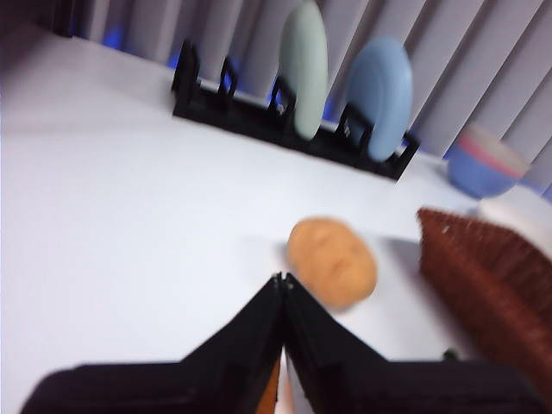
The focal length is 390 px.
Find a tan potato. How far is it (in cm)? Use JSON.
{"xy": [334, 265], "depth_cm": 31.0}
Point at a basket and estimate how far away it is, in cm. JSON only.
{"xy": [506, 310], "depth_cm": 32.8}
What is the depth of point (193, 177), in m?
0.44
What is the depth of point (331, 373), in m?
0.06
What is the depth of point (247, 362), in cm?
7.7
